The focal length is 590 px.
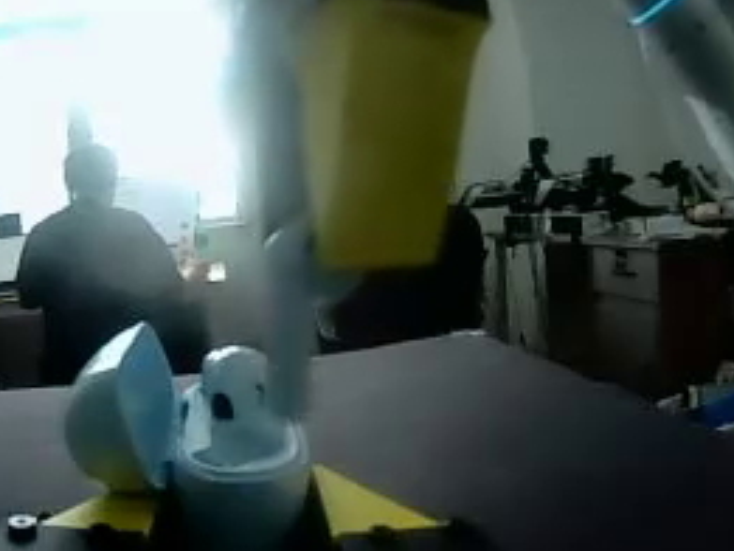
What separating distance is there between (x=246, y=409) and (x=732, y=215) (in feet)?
8.13

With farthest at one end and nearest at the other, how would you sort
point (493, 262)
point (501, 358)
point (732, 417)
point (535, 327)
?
point (493, 262) → point (535, 327) → point (732, 417) → point (501, 358)

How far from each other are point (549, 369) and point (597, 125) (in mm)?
2682

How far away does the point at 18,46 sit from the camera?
2383 millimetres

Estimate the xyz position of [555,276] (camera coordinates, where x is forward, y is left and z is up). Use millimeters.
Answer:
(2300, -762, -11)

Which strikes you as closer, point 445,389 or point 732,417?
point 445,389

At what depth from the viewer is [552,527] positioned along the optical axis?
315 mm

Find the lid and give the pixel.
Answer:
(119,406)

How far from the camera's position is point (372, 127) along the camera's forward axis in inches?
3.16

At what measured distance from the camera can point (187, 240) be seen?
7.840 ft

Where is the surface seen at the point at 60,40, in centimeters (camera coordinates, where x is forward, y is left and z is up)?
(243.8, 145.3, 115.9)

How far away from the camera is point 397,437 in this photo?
47.2 cm

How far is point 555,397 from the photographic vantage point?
0.52 meters

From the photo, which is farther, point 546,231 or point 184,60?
point 184,60

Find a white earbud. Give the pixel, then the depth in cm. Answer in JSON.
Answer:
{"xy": [234, 383], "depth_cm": 10.6}

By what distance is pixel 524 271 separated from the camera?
8.295ft

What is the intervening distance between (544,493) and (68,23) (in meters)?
2.93

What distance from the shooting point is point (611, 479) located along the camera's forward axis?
35.8 centimetres

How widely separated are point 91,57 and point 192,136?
0.65m
